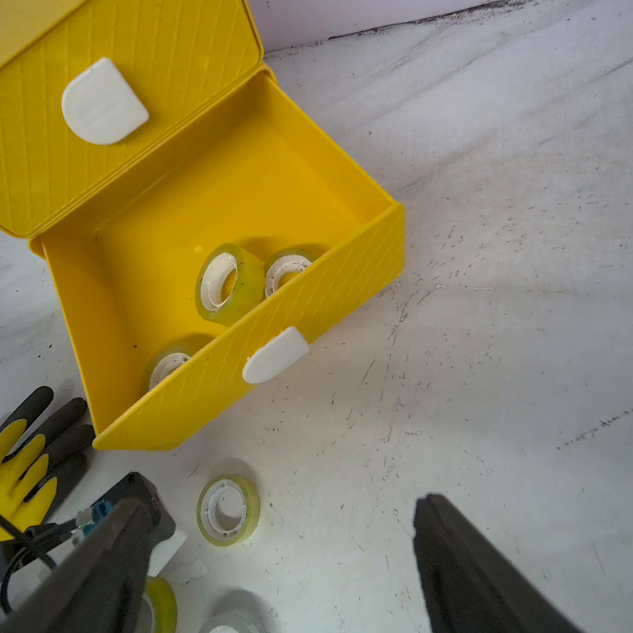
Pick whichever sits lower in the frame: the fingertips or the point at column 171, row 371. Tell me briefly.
The fingertips are lower in the frame.
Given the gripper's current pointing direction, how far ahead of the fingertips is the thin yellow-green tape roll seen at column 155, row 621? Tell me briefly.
The thin yellow-green tape roll seen at column 155, row 621 is 7.0 cm ahead.
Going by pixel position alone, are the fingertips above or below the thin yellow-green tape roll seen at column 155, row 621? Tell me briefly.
The fingertips appear above the thin yellow-green tape roll seen at column 155, row 621 in the camera image.
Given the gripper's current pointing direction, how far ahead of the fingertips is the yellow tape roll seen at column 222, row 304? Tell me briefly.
The yellow tape roll seen at column 222, row 304 is 13.8 cm ahead.
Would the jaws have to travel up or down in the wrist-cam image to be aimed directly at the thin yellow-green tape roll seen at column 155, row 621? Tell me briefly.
Nudge it down.
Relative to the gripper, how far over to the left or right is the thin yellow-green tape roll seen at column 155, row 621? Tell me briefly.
That's 8.1 cm left.
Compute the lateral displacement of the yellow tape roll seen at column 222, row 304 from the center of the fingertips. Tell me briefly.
3.5 cm left to line up with the yellow tape roll seen at column 222, row 304.
